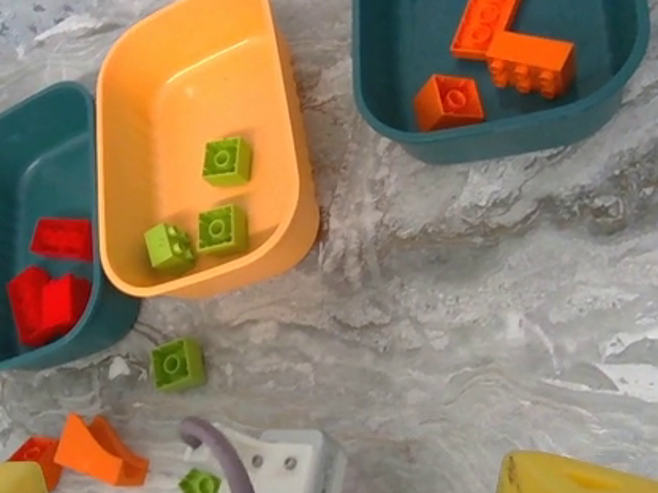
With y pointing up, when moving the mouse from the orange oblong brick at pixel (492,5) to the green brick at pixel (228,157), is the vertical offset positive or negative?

Negative

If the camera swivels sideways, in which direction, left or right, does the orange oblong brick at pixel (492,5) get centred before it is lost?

Right

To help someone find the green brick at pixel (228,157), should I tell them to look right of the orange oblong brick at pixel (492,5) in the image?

No

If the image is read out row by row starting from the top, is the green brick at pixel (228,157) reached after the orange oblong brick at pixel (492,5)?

Yes

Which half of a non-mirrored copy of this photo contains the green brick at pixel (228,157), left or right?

Left

